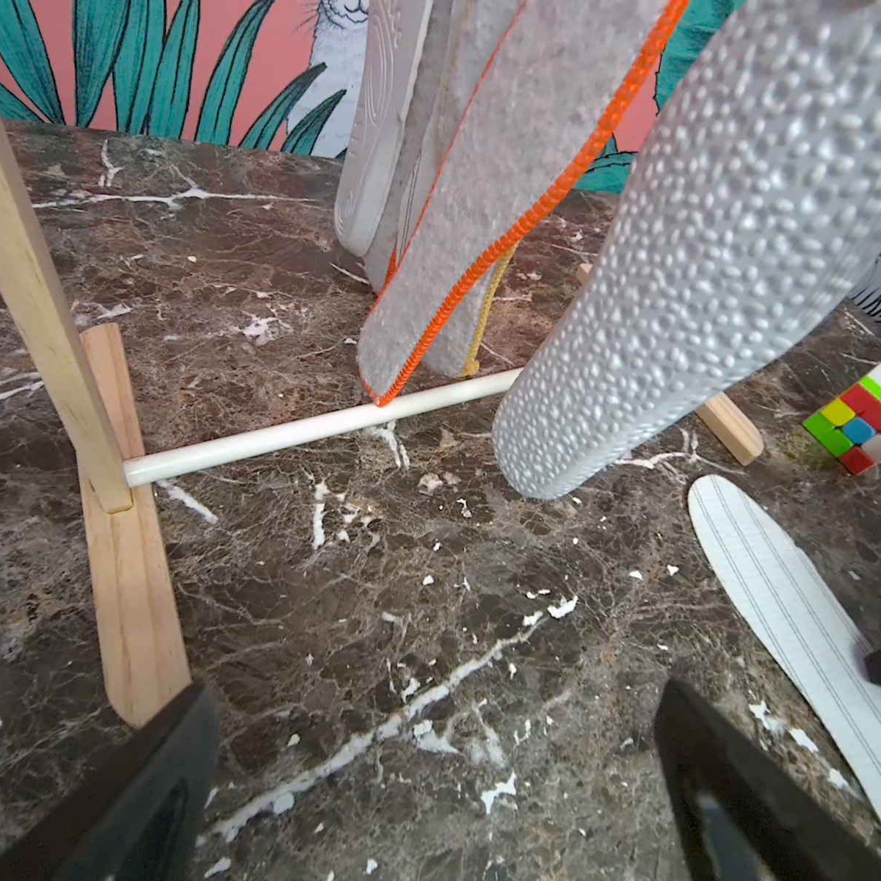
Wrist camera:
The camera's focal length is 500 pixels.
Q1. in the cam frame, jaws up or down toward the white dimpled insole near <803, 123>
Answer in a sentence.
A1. I'd say up.

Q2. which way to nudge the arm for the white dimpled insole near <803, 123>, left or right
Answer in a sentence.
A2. I'm going with right.

